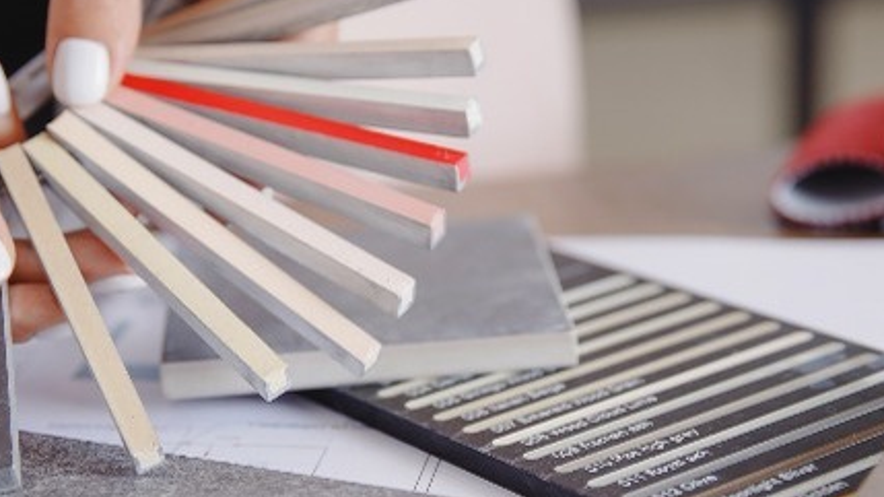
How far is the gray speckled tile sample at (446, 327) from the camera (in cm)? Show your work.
Endpoints: (163, 324), (560, 287)
Actual span: about 13.7 cm
Apparent span = sqrt((560 - 163)^2 + (324 - 287)^2) = 399 px
Focal length: about 1610 px
Distance = focal length * actual span / apparent span = 1610 * 13.7 / 399 = 55.3 cm
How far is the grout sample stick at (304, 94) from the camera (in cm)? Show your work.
Endpoints: (129, 71), (479, 116)
Actual span: about 11.2 cm
Apparent span = sqrt((479 - 129)^2 + (116 - 71)^2) = 353 px
Distance = focal length * actual span / apparent span = 1610 * 11.2 / 353 = 51.1 cm
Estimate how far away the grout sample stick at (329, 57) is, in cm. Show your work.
Endpoints: (138, 61), (481, 52)
Actual span: about 11.4 cm
Apparent span = sqrt((481 - 138)^2 + (61 - 52)^2) = 343 px
Distance = focal length * actual span / apparent span = 1610 * 11.4 / 343 = 53.5 cm
